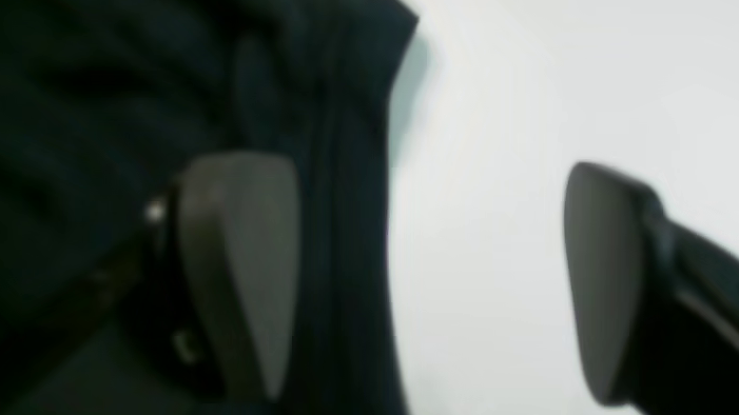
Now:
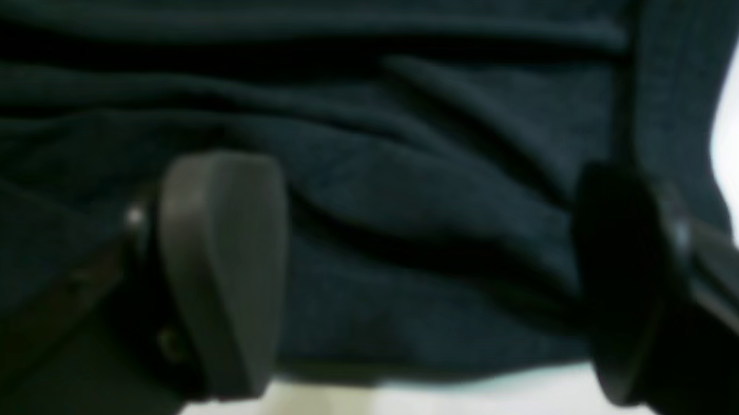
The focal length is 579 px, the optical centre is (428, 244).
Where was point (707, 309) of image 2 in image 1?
on the gripper
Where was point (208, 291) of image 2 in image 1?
on the gripper
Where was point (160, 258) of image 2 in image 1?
on the gripper
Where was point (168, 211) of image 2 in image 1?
on the gripper
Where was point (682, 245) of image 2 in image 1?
on the gripper
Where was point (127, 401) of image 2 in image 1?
on the gripper
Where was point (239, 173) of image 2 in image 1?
on the gripper
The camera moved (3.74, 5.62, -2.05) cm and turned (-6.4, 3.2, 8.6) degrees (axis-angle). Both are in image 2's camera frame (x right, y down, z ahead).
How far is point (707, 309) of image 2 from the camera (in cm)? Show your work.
Same point in image 1: it moves with the camera, so can't triangulate
Depth ≈ 7.2 cm
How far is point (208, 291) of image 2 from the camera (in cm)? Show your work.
Same point in image 1: it moves with the camera, so can't triangulate
Depth ≈ 7.8 cm
